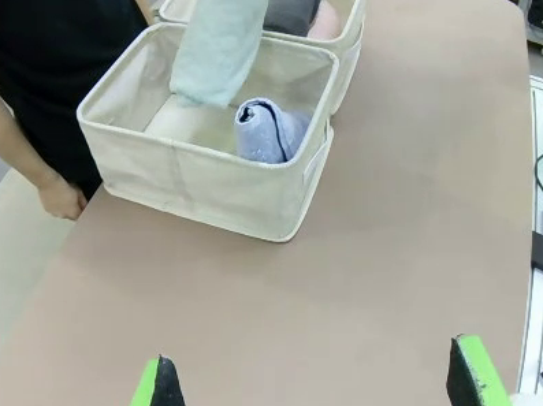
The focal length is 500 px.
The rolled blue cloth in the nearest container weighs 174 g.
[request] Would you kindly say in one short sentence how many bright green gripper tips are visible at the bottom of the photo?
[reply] There are two bright green gripper tips visible.
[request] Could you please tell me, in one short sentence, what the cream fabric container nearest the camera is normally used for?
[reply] It is normally used for storing and organising household items.
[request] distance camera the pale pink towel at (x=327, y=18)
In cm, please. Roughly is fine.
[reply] The depth is 80 centimetres.
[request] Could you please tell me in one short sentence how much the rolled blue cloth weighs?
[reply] The rolled blue cloth weighs 174 g.
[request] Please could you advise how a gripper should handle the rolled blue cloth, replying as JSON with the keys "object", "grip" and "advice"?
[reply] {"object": "rolled blue cloth", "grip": "gentle but secure", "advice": "Grasp it around the middle and lift it straight up so that it stays rolled."}
